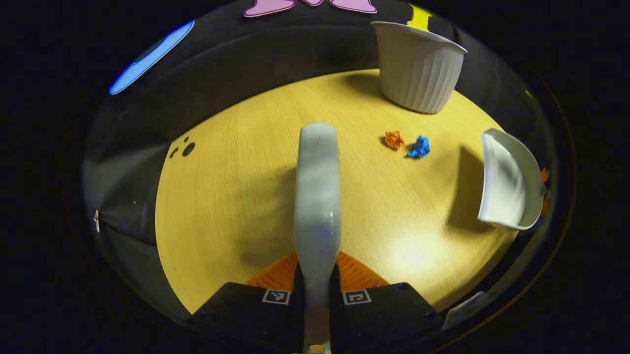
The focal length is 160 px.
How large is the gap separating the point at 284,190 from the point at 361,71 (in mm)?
523

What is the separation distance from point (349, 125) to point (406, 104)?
16.6 centimetres

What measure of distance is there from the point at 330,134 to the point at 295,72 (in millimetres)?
381

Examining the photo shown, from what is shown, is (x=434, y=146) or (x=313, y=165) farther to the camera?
(x=434, y=146)

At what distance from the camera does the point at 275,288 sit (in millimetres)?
73

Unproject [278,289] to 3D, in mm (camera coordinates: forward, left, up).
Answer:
(72, 22, -76)

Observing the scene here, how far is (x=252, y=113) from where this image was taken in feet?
1.07

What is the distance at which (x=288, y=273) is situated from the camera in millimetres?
92

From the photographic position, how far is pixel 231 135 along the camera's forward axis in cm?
30.2

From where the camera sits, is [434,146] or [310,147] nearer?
[310,147]

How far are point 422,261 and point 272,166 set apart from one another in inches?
10.77

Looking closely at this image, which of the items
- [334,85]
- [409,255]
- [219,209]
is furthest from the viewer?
[334,85]

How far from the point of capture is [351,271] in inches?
3.71

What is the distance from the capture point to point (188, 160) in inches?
11.70

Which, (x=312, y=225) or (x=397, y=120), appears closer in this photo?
(x=312, y=225)

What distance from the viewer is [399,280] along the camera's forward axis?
0.14 metres

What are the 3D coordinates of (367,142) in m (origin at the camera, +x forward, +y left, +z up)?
(0.244, -0.089, 0.071)

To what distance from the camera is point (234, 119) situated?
0.33m

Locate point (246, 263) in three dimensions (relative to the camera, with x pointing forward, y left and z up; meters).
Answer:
(0.176, 0.094, -0.132)

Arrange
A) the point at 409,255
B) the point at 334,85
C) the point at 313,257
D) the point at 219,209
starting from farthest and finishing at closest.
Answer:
the point at 334,85 → the point at 219,209 → the point at 409,255 → the point at 313,257

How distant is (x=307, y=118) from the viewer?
0.29 m

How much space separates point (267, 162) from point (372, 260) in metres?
0.23

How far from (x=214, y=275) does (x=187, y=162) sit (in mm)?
298
